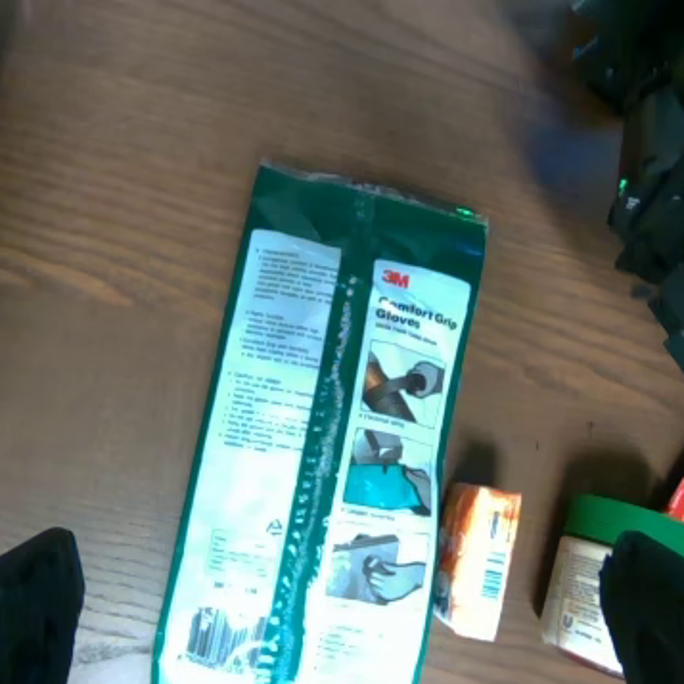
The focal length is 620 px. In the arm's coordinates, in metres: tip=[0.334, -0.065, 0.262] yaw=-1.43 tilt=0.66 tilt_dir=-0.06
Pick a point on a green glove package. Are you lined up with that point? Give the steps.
Green glove package: pixel (297, 602)
Going straight down, the gripper lands at: (266, 494)
Error right in the picture ≈ 0.018 m
Error up in the picture ≈ -0.053 m
Picture right, in the arm's axes = (cos(yaw), sin(yaw)) = (cos(-1.43), sin(-1.43)) = (0.140, -0.990)
Picture up, in the arm's axes = (-sin(yaw), cos(yaw)) = (0.990, 0.140)
Move = error right · picture right + error up · picture up = 0.018 · (0.140, -0.990) + (-0.053) · (0.990, 0.140) = (-0.050, -0.025) m
New position = tip + move = (0.334, -0.065) + (-0.050, -0.025) = (0.284, -0.090) m
Length of the move = √((-0.050)² + (-0.025)²) = 0.056 m
Lined up (within 0.02 m)? 0.056 ≥ 0.02, so no
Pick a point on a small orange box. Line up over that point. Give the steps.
Small orange box: pixel (479, 508)
Going straight down, the gripper lands at: (266, 494)
Error right in the picture ≈ 0.110 m
Error up in the picture ≈ -0.007 m
Picture right, in the arm's axes = (cos(yaw), sin(yaw)) = (cos(-1.43), sin(-1.43)) = (0.140, -0.990)
Picture up, in the arm's axes = (-sin(yaw), cos(yaw)) = (0.990, 0.140)
Move = error right · picture right + error up · picture up = 0.110 · (0.140, -0.990) + (-0.007) · (0.990, 0.140) = (0.008, -0.110) m
New position = tip + move = (0.334, -0.065) + (0.008, -0.110) = (0.342, -0.175) m
Length of the move = √(0.008² + (-0.110)²) = 0.110 m
Lined up before the move (within 0.02 m)? 0.110 ≥ 0.02, so no
